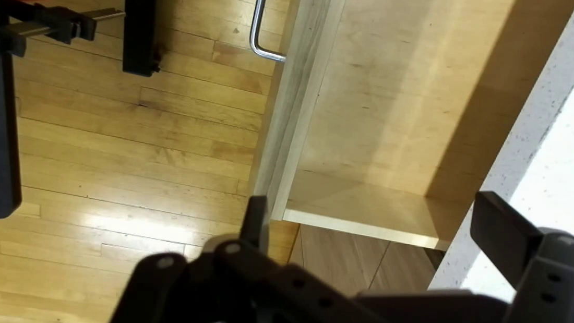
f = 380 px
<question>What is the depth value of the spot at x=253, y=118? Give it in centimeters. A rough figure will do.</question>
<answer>120 cm</answer>
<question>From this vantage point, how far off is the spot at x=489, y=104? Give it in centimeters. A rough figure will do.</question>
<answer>39 cm</answer>
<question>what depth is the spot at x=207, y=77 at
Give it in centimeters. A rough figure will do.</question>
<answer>115 cm</answer>
